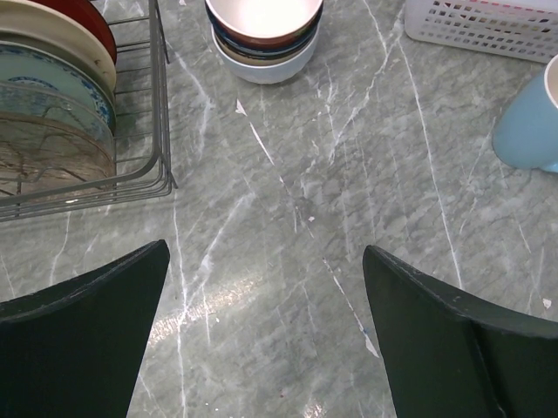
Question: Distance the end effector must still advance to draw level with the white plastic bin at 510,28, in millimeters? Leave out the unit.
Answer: 297

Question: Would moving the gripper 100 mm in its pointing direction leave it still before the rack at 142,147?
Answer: Yes

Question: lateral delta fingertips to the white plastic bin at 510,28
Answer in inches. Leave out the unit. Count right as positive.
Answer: 9.7

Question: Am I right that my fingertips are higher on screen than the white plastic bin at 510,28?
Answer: No

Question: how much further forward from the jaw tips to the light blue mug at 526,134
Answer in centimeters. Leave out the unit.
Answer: 18.3

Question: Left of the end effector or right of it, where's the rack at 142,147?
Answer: left

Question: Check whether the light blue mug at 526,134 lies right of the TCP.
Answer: Yes

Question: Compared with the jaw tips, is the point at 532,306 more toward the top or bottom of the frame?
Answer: Bottom

